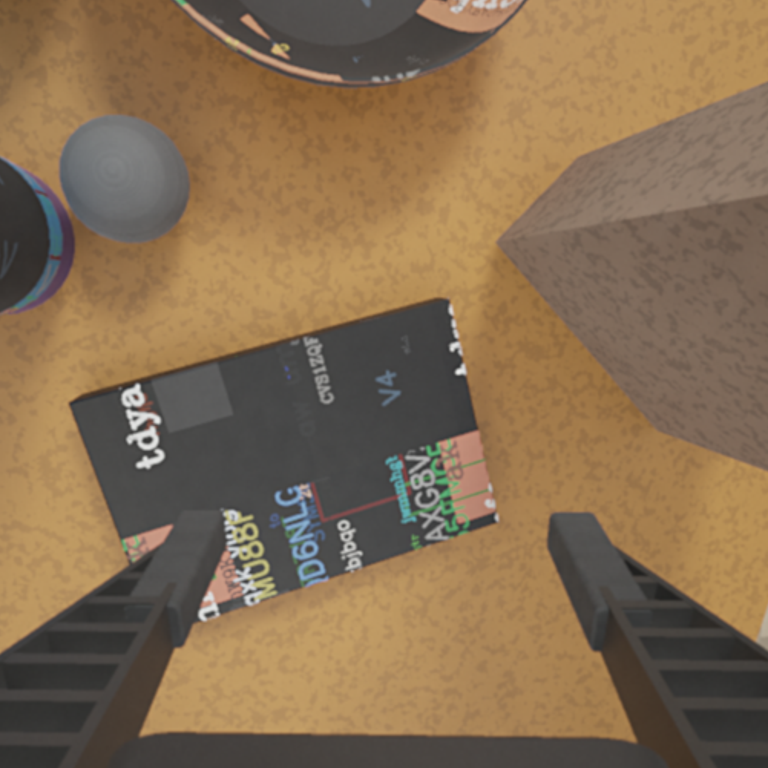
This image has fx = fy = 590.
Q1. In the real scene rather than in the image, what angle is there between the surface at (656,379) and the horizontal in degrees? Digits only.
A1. 90

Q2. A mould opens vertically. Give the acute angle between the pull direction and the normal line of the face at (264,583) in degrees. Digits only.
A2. 0

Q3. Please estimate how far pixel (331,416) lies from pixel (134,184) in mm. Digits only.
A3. 102

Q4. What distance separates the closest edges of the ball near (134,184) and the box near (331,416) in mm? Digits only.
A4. 46

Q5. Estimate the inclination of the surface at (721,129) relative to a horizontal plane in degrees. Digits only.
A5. 90

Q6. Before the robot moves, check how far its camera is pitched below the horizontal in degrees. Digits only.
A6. 75

